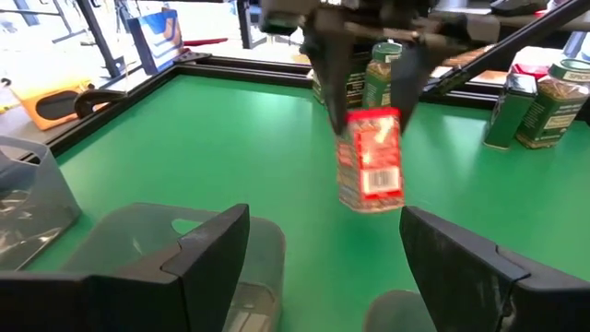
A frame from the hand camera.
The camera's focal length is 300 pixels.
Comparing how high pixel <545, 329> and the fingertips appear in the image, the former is lower.
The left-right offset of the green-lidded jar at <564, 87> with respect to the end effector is 302 mm right.
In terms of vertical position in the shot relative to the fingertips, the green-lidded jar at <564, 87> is further up.
